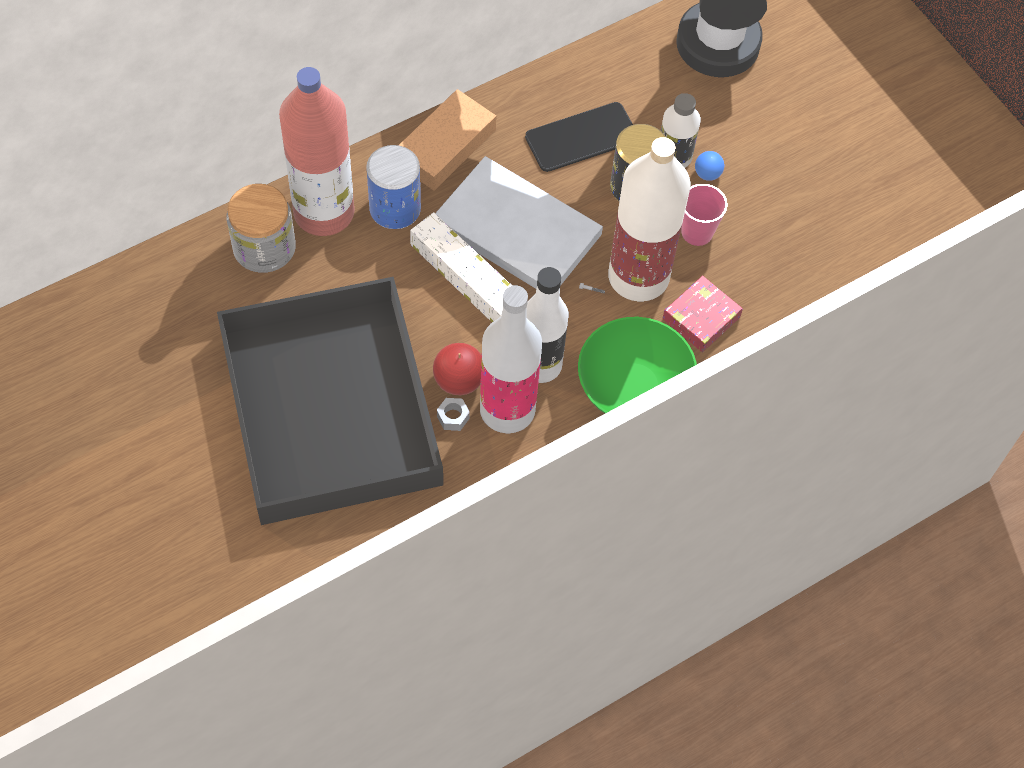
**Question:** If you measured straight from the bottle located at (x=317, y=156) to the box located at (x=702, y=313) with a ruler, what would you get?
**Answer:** 0.57 meters.

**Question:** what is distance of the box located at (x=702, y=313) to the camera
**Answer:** 2.38 meters.

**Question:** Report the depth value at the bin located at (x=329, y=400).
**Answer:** 2.33 meters.

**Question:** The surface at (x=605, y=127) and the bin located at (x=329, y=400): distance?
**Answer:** 0.60 meters.

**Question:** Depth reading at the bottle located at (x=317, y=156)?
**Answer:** 2.28 meters.

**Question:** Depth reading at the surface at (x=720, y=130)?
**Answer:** 2.56 meters.

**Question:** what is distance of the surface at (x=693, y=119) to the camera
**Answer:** 2.44 meters.

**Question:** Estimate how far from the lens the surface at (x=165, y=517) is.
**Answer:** 2.25 meters.

